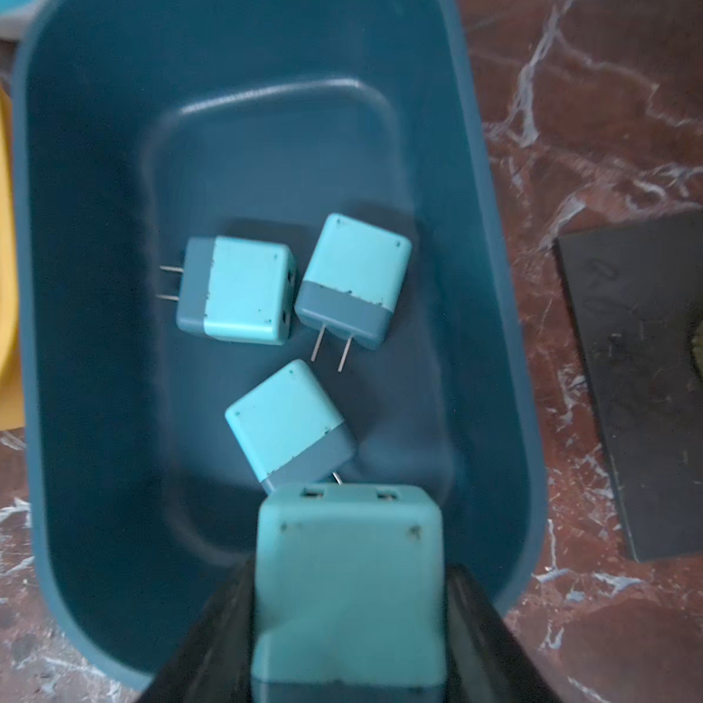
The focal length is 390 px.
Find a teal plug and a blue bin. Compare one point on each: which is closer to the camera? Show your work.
Teal plug: pixel (234, 296), depth ≈ 17.1 cm
Blue bin: pixel (207, 118), depth ≈ 20.6 cm
Depths: 17.1 < 20.6
Answer: teal plug
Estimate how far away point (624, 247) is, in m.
0.192
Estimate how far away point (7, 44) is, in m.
0.223
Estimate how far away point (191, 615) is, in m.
0.149
